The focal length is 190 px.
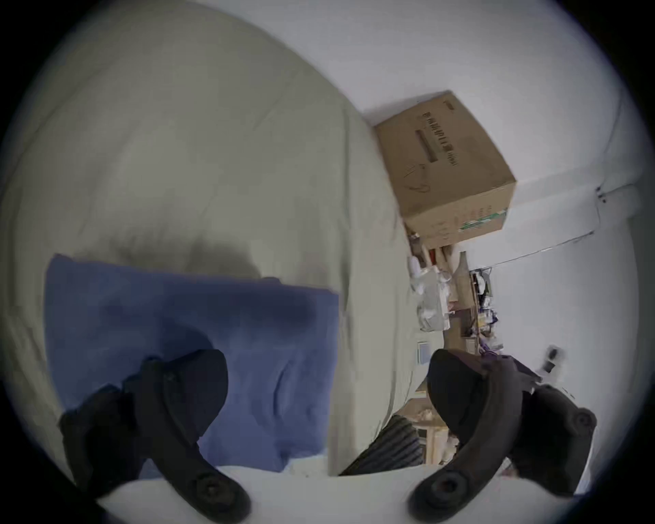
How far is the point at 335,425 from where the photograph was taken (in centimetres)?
20.4

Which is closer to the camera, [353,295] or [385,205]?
[353,295]

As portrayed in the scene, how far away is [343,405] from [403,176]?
2.649ft

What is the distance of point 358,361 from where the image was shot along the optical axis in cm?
27.9

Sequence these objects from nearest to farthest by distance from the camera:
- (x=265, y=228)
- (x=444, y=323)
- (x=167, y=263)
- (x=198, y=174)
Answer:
(x=167, y=263) → (x=198, y=174) → (x=265, y=228) → (x=444, y=323)

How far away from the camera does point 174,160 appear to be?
0.12m

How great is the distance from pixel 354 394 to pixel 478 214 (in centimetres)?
82.6

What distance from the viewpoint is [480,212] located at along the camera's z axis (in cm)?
62.8

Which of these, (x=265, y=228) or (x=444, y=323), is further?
(x=444, y=323)

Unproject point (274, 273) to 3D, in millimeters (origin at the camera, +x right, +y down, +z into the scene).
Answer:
(-55, 10, 195)

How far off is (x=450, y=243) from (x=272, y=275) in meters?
1.09

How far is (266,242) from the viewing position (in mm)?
194

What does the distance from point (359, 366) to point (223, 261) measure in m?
0.25

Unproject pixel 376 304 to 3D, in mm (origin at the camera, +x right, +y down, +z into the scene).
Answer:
(97, 81, 370)

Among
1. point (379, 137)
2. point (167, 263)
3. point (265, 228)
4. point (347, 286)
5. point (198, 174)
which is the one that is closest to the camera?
point (167, 263)

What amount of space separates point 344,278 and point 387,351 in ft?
0.68

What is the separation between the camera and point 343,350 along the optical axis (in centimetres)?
25.4

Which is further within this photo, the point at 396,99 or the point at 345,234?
the point at 396,99

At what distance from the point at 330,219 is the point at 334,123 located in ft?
1.03

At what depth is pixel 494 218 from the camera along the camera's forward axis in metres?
0.67

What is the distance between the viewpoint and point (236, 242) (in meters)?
0.17

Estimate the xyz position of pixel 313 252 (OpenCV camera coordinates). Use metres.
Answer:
(-0.019, -0.013, 0.251)

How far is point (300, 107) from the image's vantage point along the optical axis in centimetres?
30.3
